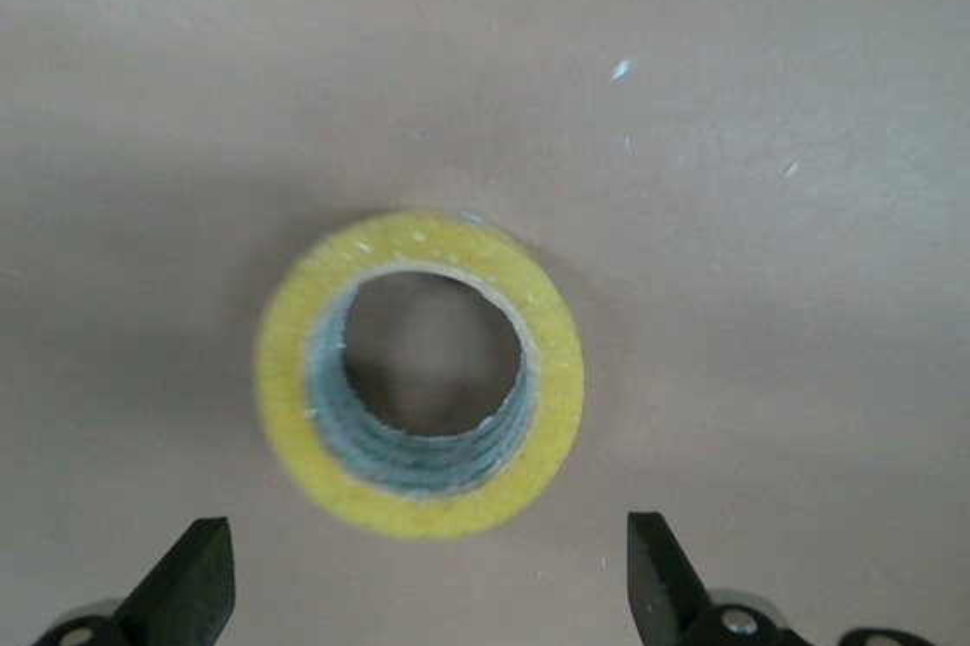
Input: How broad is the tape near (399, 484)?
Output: 10.9 cm
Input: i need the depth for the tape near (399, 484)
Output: 24.0 cm, roughly.
